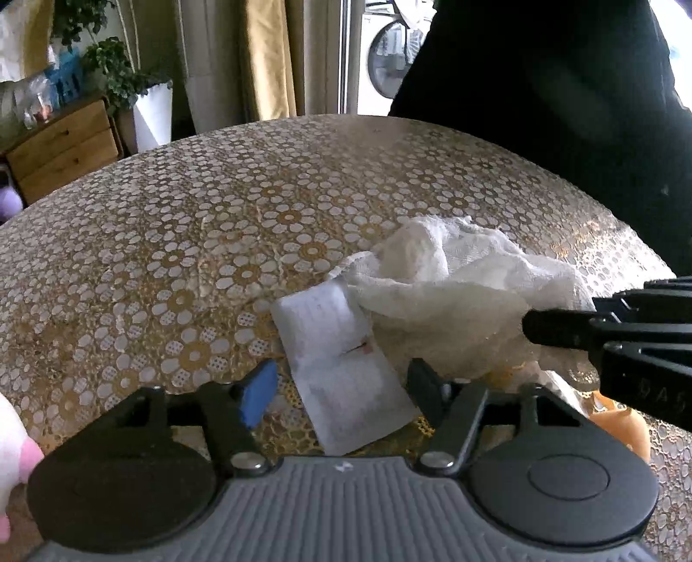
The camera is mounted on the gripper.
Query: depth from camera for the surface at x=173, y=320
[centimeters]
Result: Around 18.6 centimeters.
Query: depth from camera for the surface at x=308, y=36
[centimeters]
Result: Around 105.5 centimeters.
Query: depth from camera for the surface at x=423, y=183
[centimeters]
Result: Around 29.7 centimeters.
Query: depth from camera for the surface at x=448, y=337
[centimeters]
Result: Around 16.0 centimeters.
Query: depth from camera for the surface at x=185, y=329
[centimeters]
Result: Around 18.2 centimeters.
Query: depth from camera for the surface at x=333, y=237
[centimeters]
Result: Around 24.0 centimeters.
